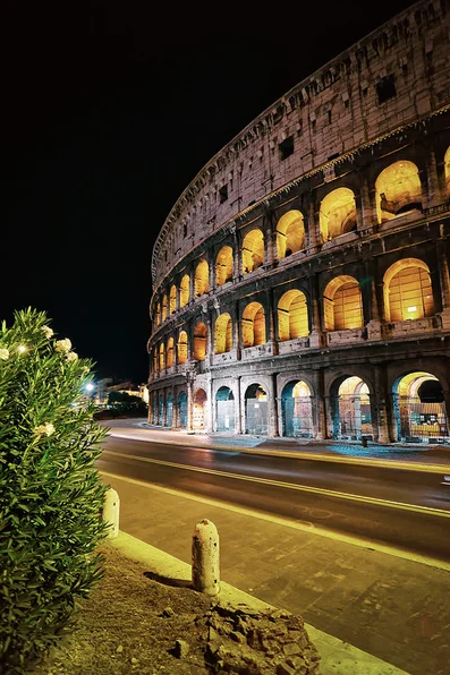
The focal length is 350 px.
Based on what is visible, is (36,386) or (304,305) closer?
(36,386)

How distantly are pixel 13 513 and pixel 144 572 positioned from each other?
2.58 meters

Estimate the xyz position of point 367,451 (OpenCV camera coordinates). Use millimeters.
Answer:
(6403, 5105, 15884)

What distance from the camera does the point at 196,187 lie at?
105 feet

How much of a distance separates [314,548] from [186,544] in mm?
2001

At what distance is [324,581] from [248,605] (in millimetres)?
1220

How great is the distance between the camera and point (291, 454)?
1544 cm

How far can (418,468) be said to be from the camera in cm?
1224

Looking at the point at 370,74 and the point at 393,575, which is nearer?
the point at 393,575

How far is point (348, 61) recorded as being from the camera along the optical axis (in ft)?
69.1

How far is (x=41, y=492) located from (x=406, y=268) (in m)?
20.8

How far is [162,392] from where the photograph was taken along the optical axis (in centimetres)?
3563

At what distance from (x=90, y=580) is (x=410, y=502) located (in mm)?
7632

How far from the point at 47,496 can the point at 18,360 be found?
1060 mm

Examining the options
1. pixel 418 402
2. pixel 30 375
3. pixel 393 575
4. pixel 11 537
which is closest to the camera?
pixel 11 537

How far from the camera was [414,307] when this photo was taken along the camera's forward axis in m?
19.1

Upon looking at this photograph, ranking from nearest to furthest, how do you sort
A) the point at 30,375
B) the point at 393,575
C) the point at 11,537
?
the point at 11,537, the point at 30,375, the point at 393,575

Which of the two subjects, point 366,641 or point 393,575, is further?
point 393,575

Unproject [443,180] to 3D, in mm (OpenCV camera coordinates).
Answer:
(10874, -7807, 17608)

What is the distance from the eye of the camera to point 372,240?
18906 millimetres

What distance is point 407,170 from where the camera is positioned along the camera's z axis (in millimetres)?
19608

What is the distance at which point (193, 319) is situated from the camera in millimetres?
30015

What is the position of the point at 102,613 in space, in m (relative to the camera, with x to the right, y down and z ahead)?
(-1.11, 2.50, 3.22)
